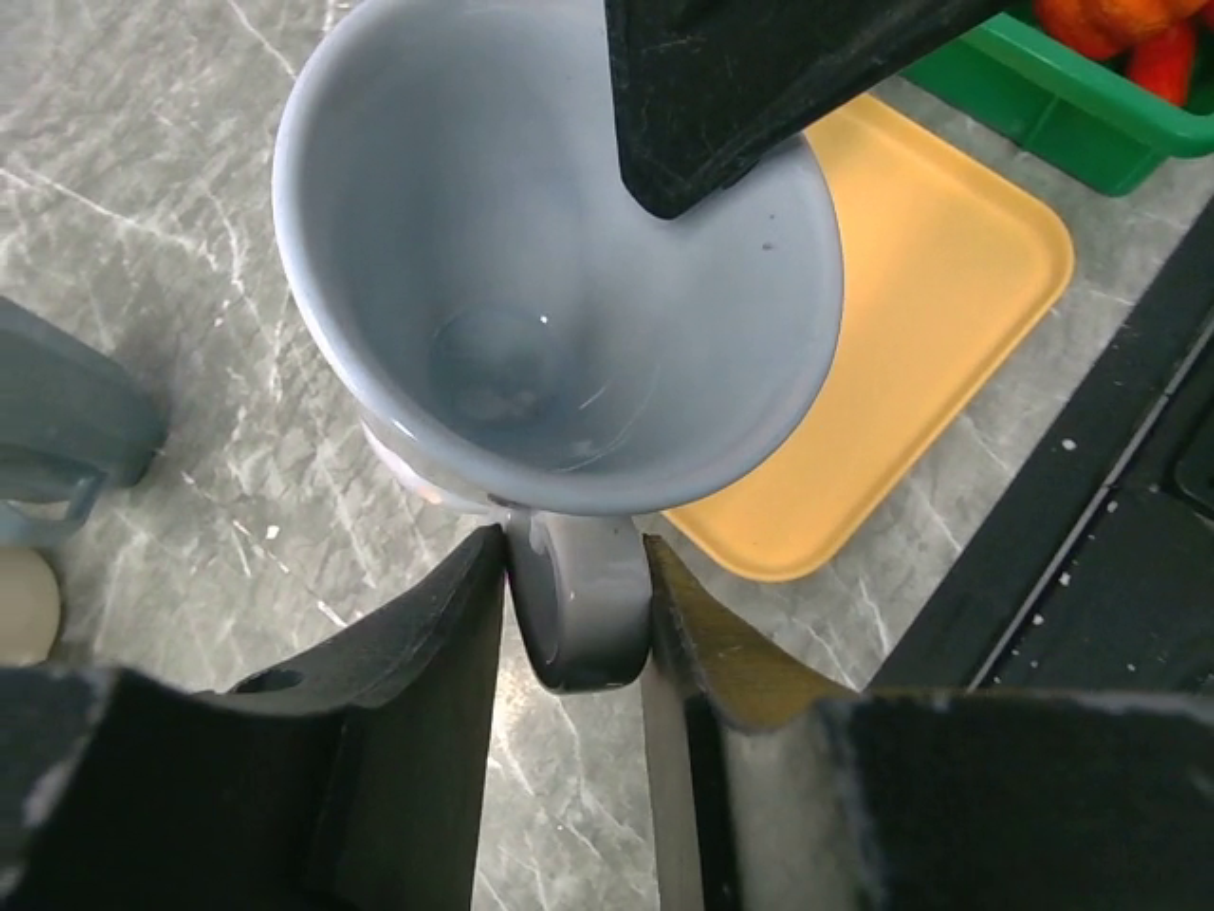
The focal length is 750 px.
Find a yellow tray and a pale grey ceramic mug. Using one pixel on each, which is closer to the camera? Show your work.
Yellow tray: pixel (958, 260), depth: about 34.3 cm
Pale grey ceramic mug: pixel (566, 361), depth: about 16.4 cm
Depths: 16.4 < 34.3
Closer: pale grey ceramic mug
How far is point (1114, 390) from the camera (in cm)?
32.4
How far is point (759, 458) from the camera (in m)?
0.109
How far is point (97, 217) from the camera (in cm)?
41.8
